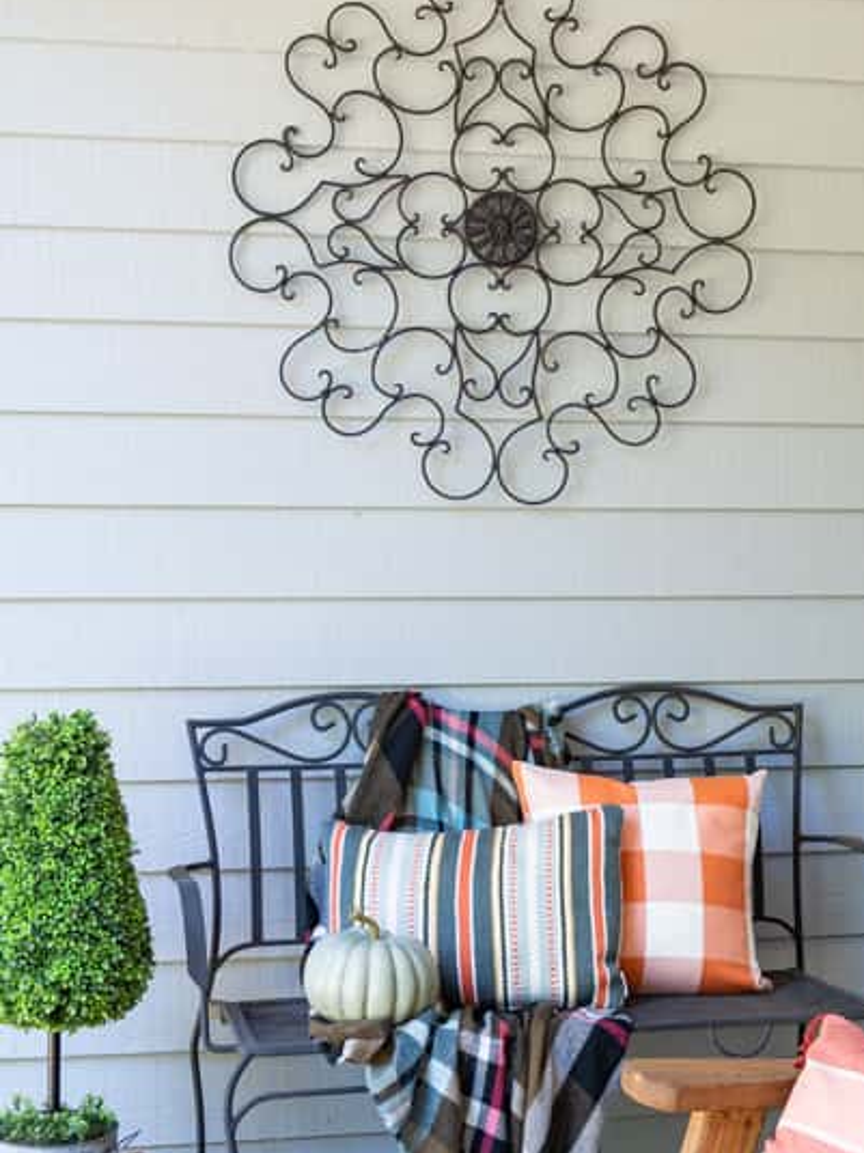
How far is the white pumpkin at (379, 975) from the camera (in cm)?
415.2
